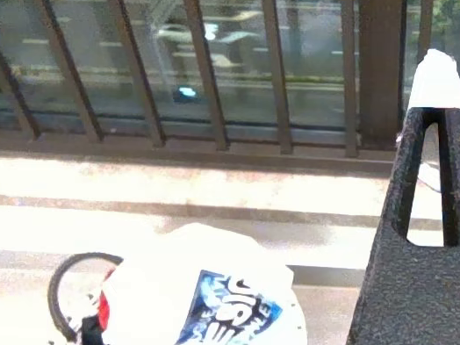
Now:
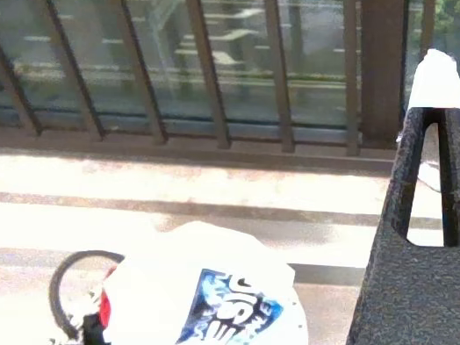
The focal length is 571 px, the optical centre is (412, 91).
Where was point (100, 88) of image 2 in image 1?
[98, 90]
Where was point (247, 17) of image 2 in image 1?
[246, 19]
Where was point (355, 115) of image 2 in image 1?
[353, 116]
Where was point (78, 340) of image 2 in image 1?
[77, 342]
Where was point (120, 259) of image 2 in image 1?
[119, 261]
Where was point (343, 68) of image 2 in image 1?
[342, 70]
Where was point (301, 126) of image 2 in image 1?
[299, 128]
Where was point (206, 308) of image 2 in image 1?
[205, 310]
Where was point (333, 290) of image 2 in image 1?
[332, 291]
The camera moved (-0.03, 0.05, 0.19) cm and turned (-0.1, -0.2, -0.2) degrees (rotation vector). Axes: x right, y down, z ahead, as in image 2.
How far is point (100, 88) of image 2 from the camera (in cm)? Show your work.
In image 1: (98, 90)
Lens distortion: small
Without the rotation = (98, 90) rotated by (0.1, 0.2, 0.2) degrees = (101, 88)
Disparity in x = 101 − 100 = 1 px, too small to triangulate
Estimated depth ≈ 109.6 cm
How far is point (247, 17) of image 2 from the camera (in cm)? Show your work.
In image 1: (246, 19)
Lens distortion: small
Without the rotation = (246, 19) rotated by (0.1, 0.2, 0.2) degrees = (248, 17)
Disparity in x = 248 − 247 = 1 px, too small to triangulate
Estimated depth ≈ 97.1 cm
